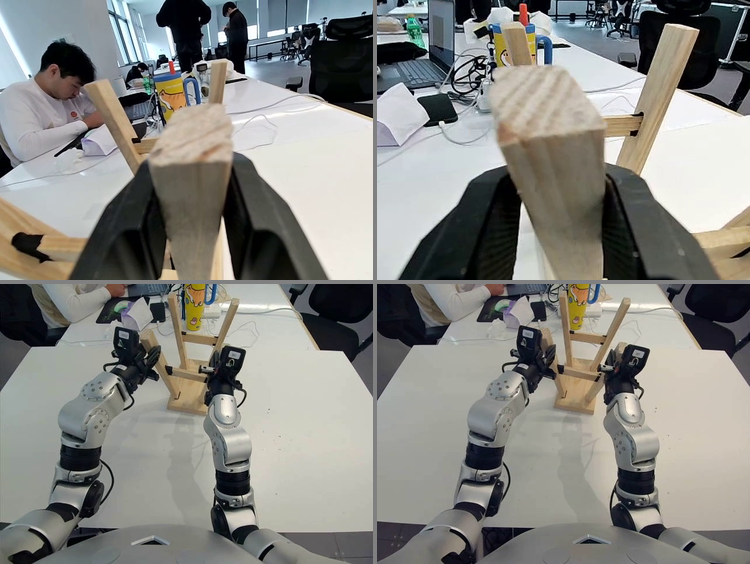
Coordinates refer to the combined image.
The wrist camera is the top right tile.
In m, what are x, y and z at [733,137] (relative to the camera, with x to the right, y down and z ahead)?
(0.346, -0.005, 0.521)

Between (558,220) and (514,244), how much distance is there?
1.8cm

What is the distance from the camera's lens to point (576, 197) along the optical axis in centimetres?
7.0

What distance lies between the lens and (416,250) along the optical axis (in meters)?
0.058

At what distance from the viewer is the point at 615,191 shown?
7.3 centimetres

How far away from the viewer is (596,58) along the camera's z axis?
1.058m

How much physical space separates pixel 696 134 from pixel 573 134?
543 millimetres

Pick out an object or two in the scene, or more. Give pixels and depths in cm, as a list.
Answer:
- open laptop (433, 40): 93.6 cm

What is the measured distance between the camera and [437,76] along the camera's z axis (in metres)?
0.818

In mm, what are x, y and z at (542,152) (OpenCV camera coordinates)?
(-5, 3, 61)

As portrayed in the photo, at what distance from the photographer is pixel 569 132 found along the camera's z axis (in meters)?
0.061

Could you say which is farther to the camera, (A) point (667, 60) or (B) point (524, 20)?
(B) point (524, 20)

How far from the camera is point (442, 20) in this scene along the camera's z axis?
83.4 centimetres

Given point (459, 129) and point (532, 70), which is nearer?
point (532, 70)

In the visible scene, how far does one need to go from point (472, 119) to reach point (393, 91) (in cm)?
16.2

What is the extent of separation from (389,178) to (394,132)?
0.113 m

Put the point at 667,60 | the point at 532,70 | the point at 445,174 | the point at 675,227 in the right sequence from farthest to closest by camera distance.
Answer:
the point at 445,174 → the point at 667,60 → the point at 532,70 → the point at 675,227

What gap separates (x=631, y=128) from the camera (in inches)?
7.38
